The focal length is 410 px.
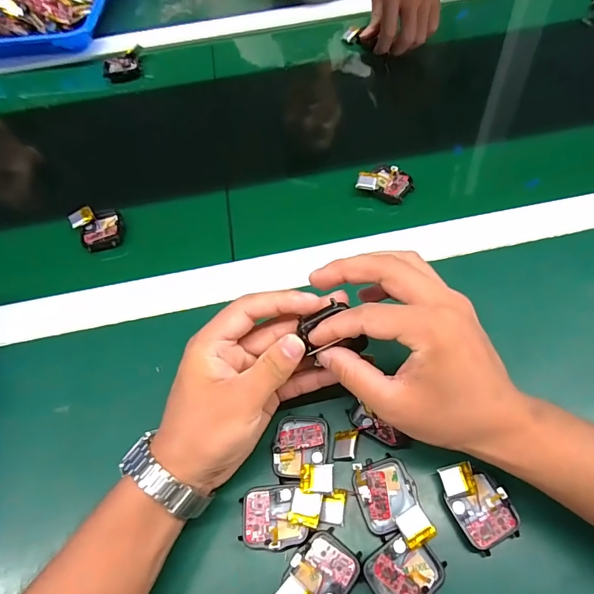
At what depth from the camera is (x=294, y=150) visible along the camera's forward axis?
1058 millimetres

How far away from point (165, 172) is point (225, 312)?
1.330 meters

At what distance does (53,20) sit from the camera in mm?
600

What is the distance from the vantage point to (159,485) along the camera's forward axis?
0.231m

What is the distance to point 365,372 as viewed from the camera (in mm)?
232

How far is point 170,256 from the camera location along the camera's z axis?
802 mm

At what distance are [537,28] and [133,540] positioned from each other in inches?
32.05

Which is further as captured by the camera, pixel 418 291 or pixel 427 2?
pixel 427 2

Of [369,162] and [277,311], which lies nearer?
[277,311]

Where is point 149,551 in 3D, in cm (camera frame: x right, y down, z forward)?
(-8.2, 14.2, 22.8)

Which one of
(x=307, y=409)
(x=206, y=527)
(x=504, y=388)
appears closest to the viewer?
(x=504, y=388)

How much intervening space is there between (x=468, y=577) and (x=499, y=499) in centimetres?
5.2

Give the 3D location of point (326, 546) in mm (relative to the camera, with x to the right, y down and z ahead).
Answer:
(19, 157, 245)

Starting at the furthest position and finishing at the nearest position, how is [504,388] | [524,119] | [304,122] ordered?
[304,122] > [524,119] > [504,388]

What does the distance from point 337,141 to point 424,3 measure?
635 millimetres

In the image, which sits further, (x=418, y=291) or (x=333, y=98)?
(x=333, y=98)

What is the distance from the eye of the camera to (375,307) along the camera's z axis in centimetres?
22.5

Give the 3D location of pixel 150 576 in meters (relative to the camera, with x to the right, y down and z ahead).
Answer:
(-0.082, 0.159, 0.231)

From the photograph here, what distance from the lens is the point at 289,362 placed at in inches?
9.99

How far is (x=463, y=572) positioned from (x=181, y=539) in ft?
0.599

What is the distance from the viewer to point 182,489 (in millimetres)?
236

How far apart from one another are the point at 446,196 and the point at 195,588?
986mm

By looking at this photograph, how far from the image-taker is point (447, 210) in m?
1.031
